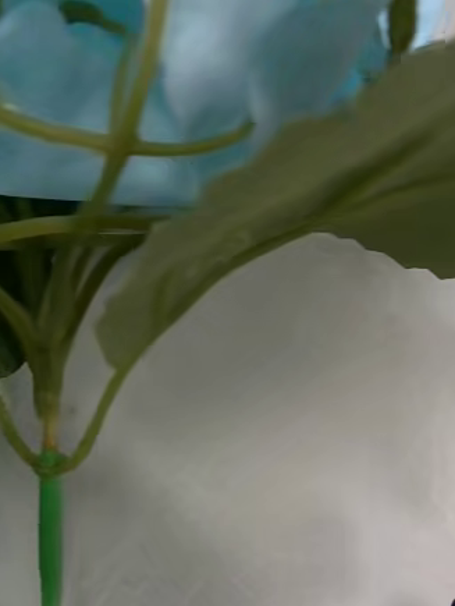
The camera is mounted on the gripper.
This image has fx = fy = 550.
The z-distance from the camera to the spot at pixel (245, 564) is 0.12 m.
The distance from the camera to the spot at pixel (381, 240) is 0.12 m.
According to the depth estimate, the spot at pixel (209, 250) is 0.11 m from the camera.
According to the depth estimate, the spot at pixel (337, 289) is 0.12 m from the camera.
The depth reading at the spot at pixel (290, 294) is 0.12 m.
